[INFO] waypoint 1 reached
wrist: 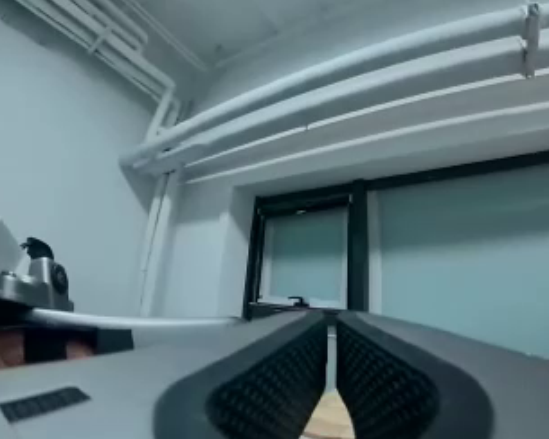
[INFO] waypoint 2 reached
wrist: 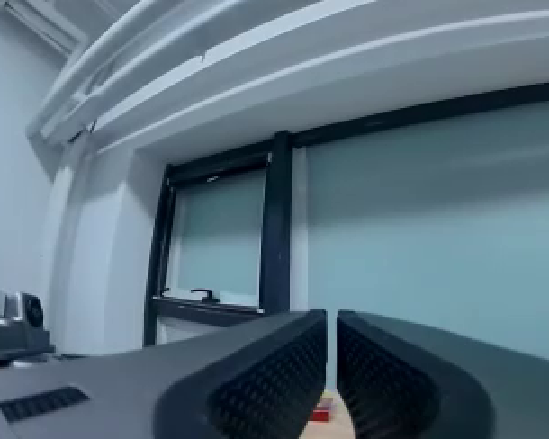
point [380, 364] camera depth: 0.08m.
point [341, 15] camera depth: 0.82m.
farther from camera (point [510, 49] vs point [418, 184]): Point [418, 184].
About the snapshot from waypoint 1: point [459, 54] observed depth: 0.86m.
